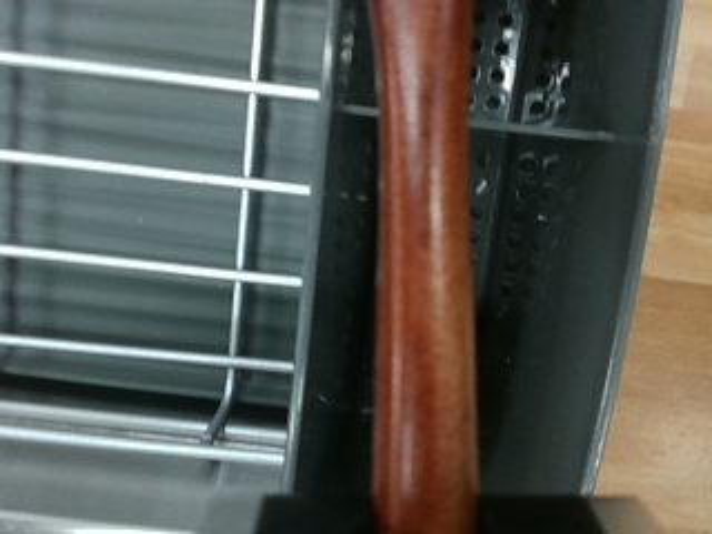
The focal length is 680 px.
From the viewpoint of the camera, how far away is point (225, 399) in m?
0.231

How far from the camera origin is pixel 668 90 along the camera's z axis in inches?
4.31

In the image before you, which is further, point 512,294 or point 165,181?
point 165,181

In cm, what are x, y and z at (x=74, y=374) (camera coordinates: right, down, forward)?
(-10.5, 3.9, 24.6)

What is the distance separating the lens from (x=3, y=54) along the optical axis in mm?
210

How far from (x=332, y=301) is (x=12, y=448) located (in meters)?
0.118

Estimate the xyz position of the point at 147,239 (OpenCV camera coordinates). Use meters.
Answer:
(-0.077, -0.010, 0.239)

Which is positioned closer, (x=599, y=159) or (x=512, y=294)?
(x=599, y=159)

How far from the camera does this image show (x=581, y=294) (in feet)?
0.441

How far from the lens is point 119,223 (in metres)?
0.238

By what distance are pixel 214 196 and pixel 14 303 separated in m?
0.083

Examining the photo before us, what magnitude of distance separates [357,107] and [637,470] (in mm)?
233

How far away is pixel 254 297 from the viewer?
240mm

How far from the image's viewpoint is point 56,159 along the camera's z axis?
217 mm

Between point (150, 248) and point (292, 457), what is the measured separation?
13.7cm

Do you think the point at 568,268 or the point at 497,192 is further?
the point at 497,192

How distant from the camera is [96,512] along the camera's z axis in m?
0.170
